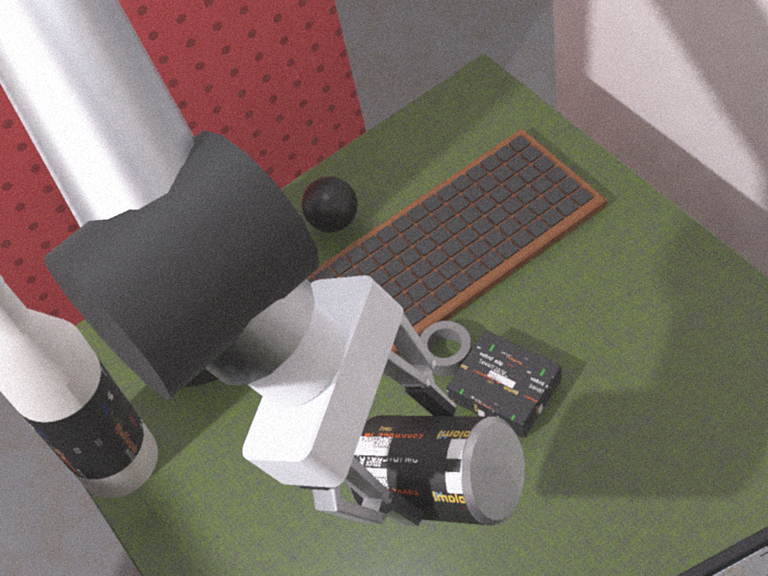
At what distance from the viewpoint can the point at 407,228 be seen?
1.140 m

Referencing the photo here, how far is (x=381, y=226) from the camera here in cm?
114.8

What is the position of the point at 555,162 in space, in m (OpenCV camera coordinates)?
(0.174, -0.127, 1.160)

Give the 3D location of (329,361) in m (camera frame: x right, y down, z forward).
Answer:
(-0.033, 0.045, 0.692)

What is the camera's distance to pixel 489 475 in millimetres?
773

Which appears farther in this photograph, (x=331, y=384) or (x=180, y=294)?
(x=331, y=384)

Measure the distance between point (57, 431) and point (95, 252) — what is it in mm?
374

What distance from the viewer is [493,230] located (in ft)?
3.673

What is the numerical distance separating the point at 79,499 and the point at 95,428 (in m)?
1.037

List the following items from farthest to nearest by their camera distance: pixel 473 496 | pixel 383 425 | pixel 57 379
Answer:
pixel 57 379, pixel 383 425, pixel 473 496

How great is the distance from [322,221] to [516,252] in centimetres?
19.4

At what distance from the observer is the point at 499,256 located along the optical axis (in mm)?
1101

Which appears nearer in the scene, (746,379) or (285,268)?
(285,268)

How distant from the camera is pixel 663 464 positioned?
38.41 inches

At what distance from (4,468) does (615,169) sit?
1281mm

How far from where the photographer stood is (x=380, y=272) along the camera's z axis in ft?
3.649

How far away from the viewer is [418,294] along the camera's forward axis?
109.1cm

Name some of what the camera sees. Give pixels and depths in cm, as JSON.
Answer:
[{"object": "keyboard", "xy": [469, 231], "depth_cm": 112.3}]
